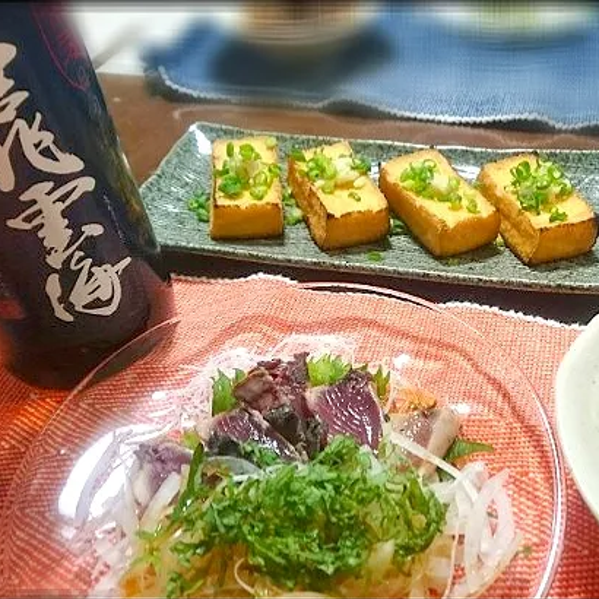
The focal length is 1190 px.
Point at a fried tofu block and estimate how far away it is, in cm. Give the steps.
Pixel: (542, 224)
Opposite edges: (479, 174), (586, 252)
Size in pixels = √((586 - 479)² + (252 - 174)²) = 132 px
True size ≈ 6.9 cm
Depth = focal length × true size / size in pixels = 1190 × 6.9 / 132 = 62.2 cm
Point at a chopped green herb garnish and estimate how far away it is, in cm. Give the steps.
Pixel: (301, 520)
Opposite edges: (146, 544), (444, 506)
Size in pixels = √((444 - 146)² + (544 - 506)²) = 300 px
True size ≈ 11.3 cm
Depth = focal length × true size / size in pixels = 1190 × 11.3 / 300 = 44.8 cm
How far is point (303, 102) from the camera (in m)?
0.802
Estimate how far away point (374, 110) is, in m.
0.784
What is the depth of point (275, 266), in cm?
62.5
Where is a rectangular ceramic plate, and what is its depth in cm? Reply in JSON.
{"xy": [401, 254], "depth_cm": 63.4}
